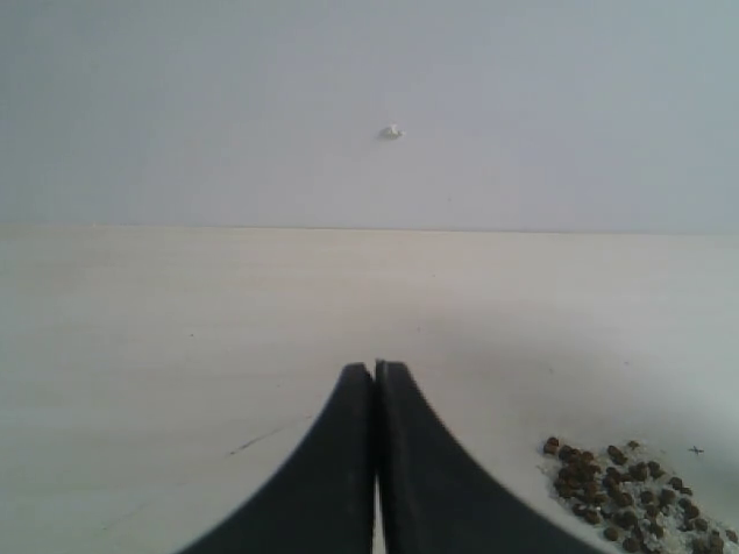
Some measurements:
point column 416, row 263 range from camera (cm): 64.7
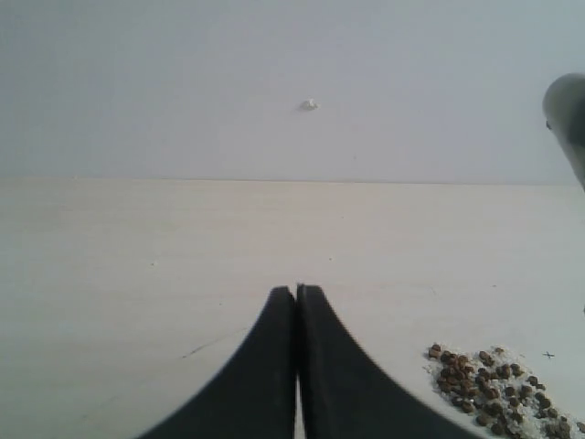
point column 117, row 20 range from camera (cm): 56.5
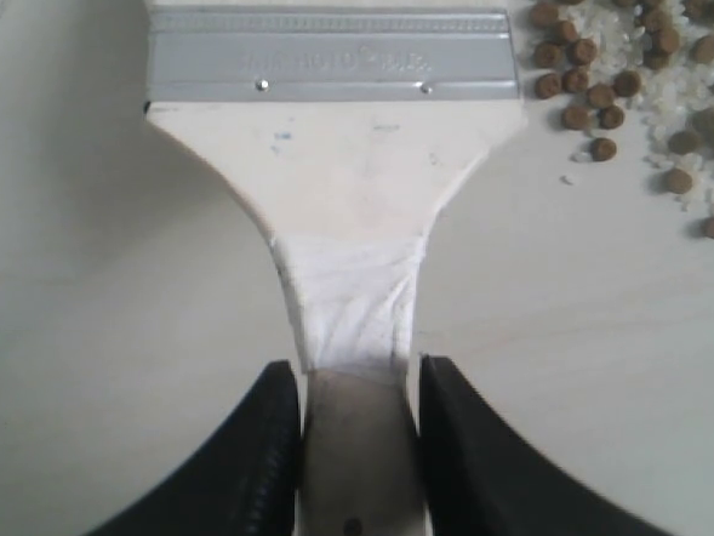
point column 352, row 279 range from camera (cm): 10.8
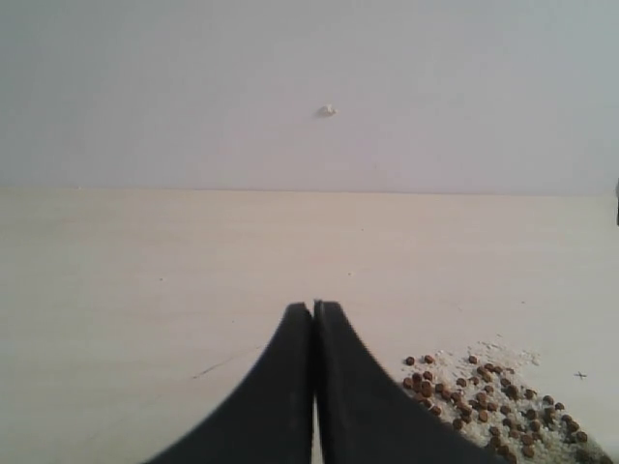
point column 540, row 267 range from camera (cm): 57.9
